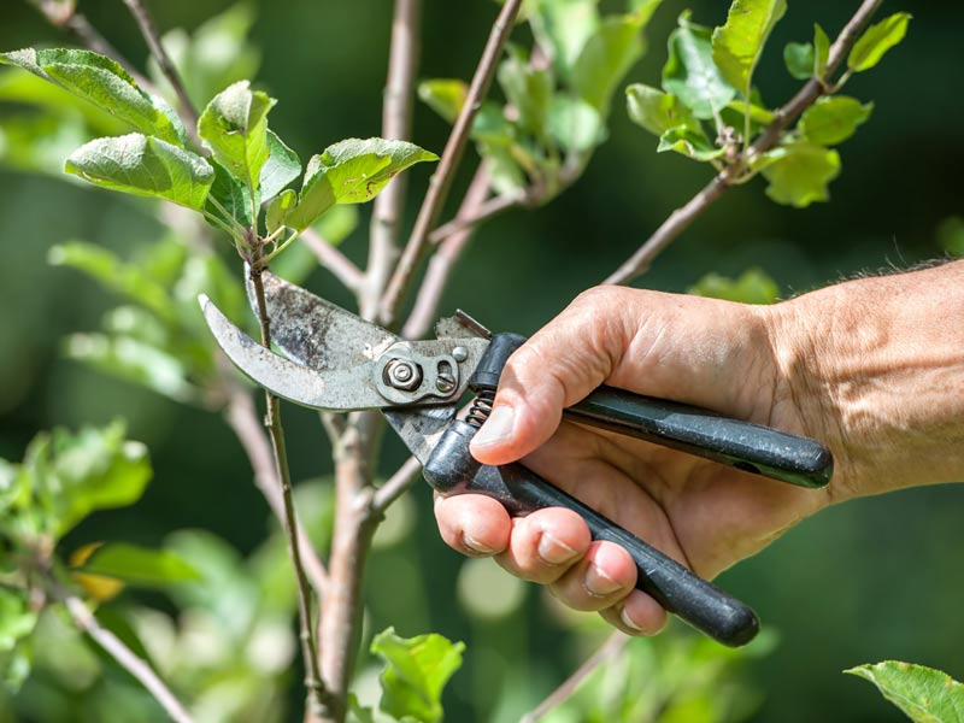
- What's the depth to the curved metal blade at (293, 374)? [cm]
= 53.6
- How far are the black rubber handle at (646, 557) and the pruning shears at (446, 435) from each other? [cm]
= 7.5
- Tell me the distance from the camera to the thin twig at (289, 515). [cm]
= 55.2
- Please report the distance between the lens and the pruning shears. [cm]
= 56.0
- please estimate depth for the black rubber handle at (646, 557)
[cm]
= 53.8
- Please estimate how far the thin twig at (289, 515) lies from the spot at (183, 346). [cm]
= 20.2
